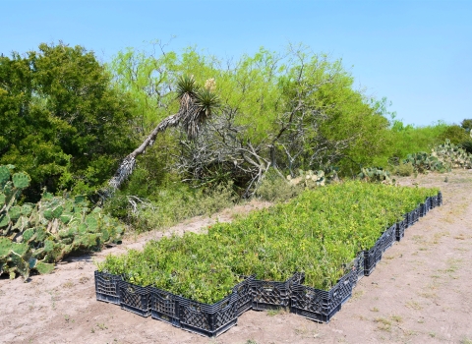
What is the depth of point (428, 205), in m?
11.641
